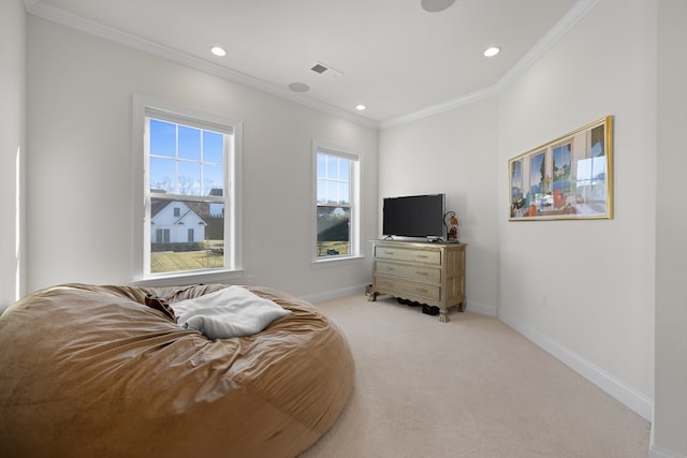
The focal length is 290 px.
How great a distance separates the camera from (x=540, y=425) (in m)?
1.60

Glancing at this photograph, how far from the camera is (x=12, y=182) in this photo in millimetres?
1736

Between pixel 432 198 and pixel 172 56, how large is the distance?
3.28m

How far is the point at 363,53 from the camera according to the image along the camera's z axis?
2818 millimetres

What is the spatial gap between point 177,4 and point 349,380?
9.79ft

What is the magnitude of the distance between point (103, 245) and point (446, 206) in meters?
3.80

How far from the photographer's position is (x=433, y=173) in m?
4.12

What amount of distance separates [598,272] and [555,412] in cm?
101

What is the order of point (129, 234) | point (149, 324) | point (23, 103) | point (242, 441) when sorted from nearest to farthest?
point (242, 441) → point (149, 324) → point (23, 103) → point (129, 234)

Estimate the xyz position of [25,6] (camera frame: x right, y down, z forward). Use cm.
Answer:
(-236, -164, 213)

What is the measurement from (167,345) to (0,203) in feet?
3.82

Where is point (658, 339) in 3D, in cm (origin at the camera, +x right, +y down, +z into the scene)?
(148, 52, 135)

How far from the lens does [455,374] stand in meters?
2.14

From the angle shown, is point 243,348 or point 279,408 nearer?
point 279,408

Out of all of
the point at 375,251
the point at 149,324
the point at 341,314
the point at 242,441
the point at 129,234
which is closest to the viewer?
the point at 242,441

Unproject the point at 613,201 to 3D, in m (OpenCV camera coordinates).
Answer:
(1.79, -0.19, 1.91)

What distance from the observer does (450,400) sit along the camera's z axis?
5.97 feet

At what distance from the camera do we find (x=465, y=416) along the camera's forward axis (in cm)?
167

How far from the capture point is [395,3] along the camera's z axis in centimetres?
218

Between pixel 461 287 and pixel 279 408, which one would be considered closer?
pixel 279 408

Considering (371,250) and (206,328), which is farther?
(371,250)

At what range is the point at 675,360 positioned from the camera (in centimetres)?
130

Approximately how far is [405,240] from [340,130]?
1.89m
